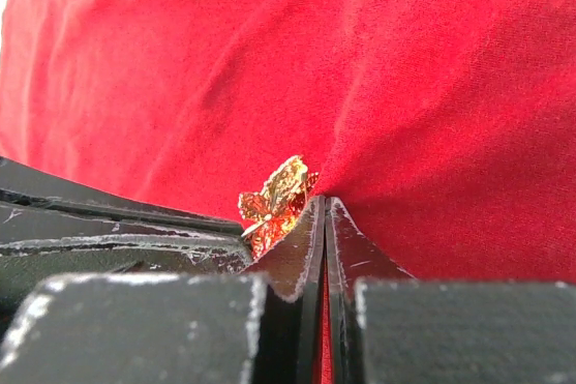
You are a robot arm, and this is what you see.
Which side should I shove the cloth at x=451, y=60 from, left or right, so it slides out of the frame across the more distant side edge?
Right
If you read the photo like a line of Hebrew text, does the cloth at x=451, y=60 come after or before the middle?
Before
